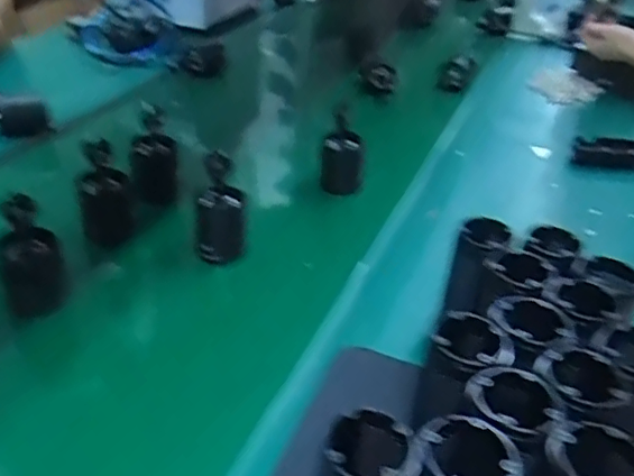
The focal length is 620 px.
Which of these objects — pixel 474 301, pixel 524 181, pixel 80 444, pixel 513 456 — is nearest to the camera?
pixel 513 456

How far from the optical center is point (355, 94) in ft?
3.848

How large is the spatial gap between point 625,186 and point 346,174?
40.5 centimetres

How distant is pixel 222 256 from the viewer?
69.1 centimetres

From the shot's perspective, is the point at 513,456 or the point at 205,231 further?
the point at 205,231

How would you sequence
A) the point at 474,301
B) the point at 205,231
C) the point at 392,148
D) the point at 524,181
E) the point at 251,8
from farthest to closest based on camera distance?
the point at 251,8
the point at 392,148
the point at 524,181
the point at 205,231
the point at 474,301

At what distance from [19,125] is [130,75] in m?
0.387

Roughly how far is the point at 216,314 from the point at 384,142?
55.8 cm

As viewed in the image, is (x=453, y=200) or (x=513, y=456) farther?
(x=453, y=200)

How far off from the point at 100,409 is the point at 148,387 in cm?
6.5

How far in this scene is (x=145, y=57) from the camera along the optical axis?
1.178 meters

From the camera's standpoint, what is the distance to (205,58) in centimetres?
116.5

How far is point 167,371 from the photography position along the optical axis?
0.758m

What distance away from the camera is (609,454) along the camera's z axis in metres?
0.350

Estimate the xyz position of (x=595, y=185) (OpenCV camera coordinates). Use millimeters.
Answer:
(392, -73, 878)

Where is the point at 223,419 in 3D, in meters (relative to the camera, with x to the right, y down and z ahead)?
(-0.112, 0.218, 0.751)

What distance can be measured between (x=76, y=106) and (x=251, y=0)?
0.493 metres

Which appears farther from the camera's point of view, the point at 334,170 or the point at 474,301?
the point at 334,170

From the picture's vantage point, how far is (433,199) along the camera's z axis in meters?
0.802

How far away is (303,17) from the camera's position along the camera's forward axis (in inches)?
68.88

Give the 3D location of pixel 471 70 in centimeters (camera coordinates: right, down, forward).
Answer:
(29.5, -32.0, 119.0)

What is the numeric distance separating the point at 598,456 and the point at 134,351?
0.559 meters

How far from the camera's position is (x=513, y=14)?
1596 millimetres
